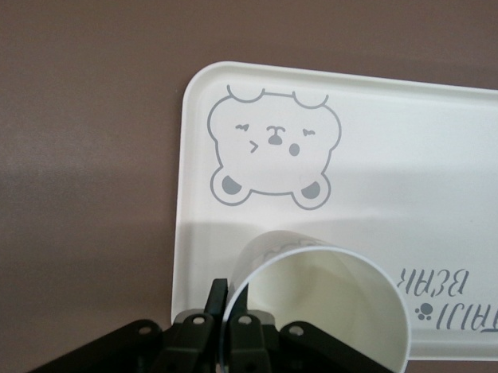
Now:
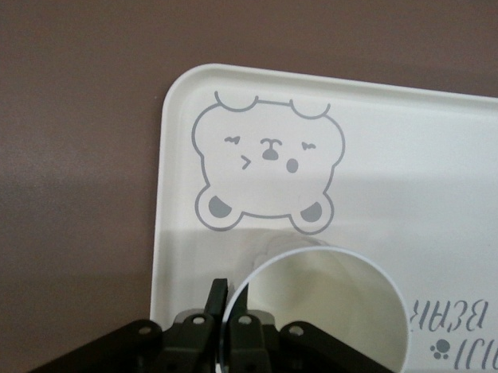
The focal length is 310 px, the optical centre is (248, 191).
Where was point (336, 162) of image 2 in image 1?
[333, 147]
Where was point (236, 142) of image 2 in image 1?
[245, 129]
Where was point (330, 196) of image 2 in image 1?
[327, 176]
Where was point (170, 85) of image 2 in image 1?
[189, 80]
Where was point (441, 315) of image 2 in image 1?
[426, 282]
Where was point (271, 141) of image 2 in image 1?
[276, 128]
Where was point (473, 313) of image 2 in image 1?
[455, 281]
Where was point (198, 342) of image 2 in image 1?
on the gripper
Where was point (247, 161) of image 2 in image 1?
[255, 146]
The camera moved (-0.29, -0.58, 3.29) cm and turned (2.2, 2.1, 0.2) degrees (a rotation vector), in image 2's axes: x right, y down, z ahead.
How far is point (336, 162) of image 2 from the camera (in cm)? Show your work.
In image 1: (333, 147)
Lens distortion: small
Corrected for the turn = (333, 147) rotated by (-2.2, -2.1, -0.2) degrees = (320, 159)
Disparity in x = 320 - 336 = -16 px
Pixels from centre = 320 - 248 = 72 px
Depth = (focal length · move right - pixels from centre · move ahead) / disparity = (310 · (-0.29) - 72 · 3.29) / (-16) = (-89.9 - 236.88) / (-16) = -326.78 / (-16) = 20.4 cm
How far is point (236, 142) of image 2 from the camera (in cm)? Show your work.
In image 1: (245, 129)
Lens distortion: small
Corrected for the turn = (245, 129) rotated by (-2.2, -2.1, -0.2) degrees = (233, 141)
Disparity in x = 233 - 236 = -3 px, too small to triangulate
Depth by eye ≈ 20.2 cm
